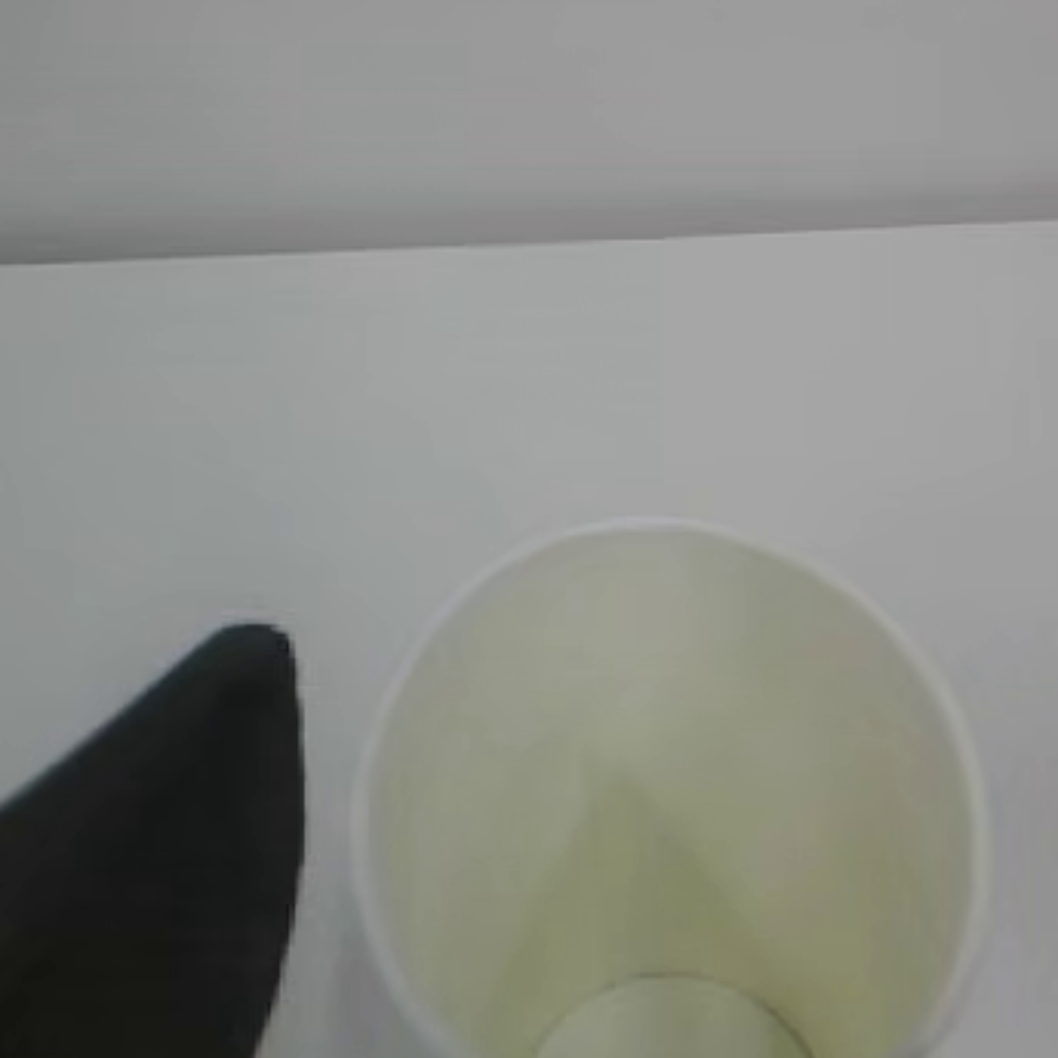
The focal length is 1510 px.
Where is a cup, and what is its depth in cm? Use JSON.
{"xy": [665, 835], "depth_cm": 26.7}
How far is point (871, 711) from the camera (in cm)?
22.2
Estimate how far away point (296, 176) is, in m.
0.48
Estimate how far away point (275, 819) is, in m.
0.11
